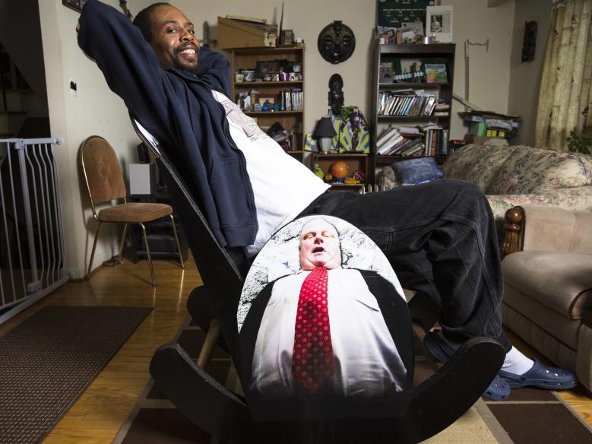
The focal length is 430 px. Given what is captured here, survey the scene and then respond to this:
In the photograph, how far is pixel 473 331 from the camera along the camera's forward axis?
1.21 m

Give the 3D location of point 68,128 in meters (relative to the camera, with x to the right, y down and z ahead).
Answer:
(-1.46, -0.60, 2.74)

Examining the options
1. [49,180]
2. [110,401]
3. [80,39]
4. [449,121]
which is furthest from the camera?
[449,121]

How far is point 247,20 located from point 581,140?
328 centimetres

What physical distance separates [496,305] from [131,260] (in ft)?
9.04

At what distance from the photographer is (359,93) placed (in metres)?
4.84

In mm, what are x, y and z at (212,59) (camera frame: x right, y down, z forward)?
(-296, -574, 1514)

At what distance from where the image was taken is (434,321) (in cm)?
158

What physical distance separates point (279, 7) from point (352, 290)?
4495 mm

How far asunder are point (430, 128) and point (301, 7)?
1.94 meters

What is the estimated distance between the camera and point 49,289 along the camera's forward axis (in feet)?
8.47

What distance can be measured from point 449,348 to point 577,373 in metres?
0.53

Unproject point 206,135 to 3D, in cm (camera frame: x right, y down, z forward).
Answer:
(-24, -23, 115)

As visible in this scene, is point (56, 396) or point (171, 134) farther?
point (56, 396)

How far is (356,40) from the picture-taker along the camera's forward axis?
4.75 meters

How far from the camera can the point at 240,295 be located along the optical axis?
3.63 feet

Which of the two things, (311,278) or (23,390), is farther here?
(23,390)

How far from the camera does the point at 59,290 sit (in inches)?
105

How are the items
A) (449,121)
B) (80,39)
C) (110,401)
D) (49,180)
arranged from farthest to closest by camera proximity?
(449,121)
(49,180)
(110,401)
(80,39)

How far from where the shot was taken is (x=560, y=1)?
370 centimetres

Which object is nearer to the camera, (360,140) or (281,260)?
(281,260)

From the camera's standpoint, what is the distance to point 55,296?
2.57 m

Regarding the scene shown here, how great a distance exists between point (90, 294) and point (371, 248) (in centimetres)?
207
